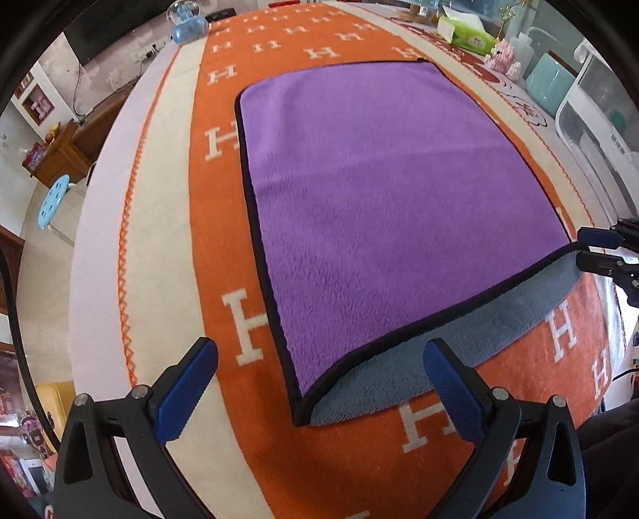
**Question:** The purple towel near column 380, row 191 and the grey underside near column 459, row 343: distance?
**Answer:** 11.4 cm.

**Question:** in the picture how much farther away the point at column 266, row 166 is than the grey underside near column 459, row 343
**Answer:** 5.2 cm.

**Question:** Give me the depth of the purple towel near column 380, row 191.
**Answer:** 16.5 cm.

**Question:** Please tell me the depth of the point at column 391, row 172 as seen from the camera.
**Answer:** 17.1 cm.

